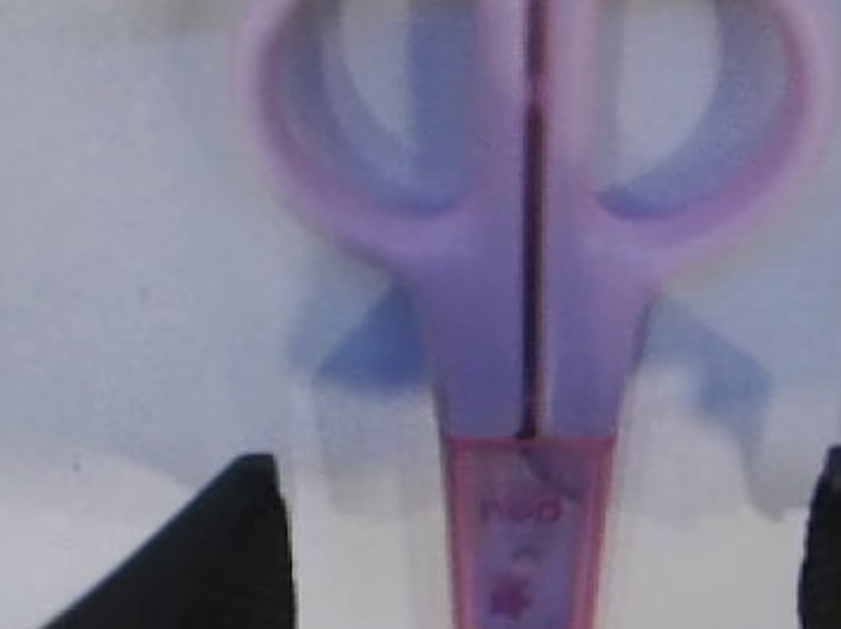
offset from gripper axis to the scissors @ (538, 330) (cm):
left: 0.0; up: 1.8
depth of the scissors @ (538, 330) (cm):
11.5
